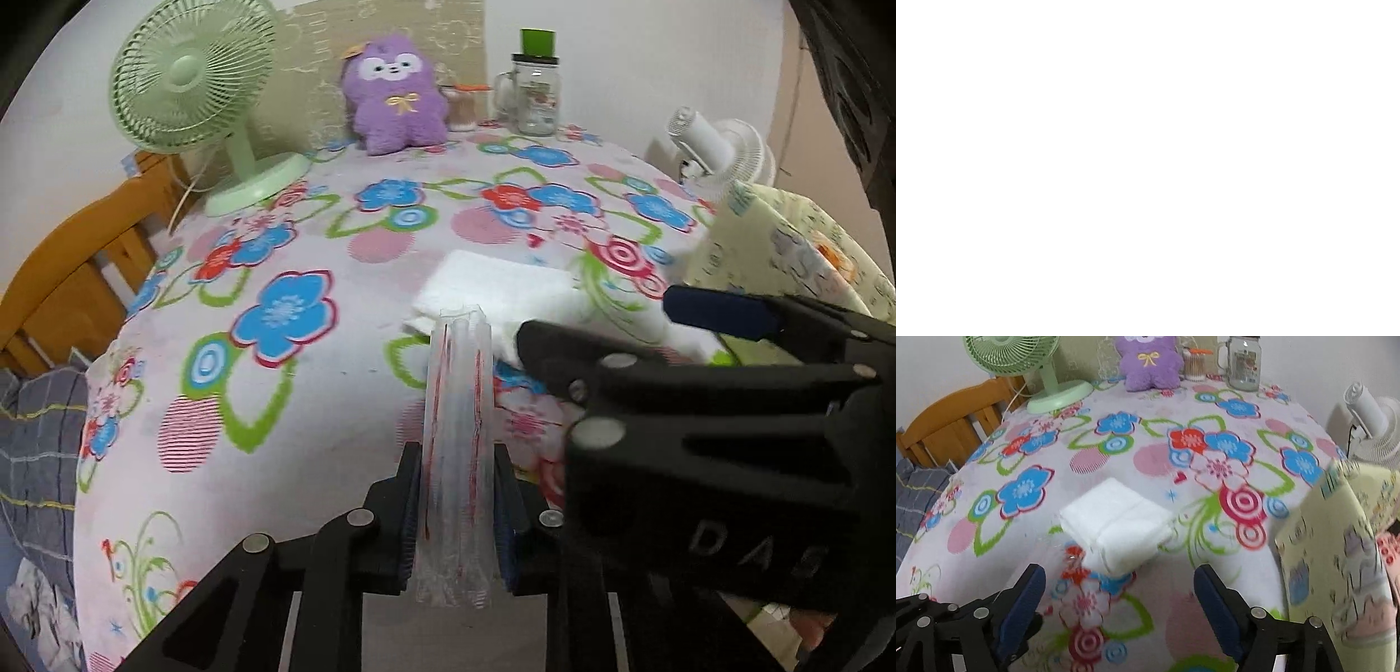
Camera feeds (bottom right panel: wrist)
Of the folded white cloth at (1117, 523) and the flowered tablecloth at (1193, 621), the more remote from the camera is the folded white cloth.
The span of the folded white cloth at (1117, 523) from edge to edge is 0.07 m.
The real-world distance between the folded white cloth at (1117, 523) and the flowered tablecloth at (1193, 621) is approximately 0.09 m.
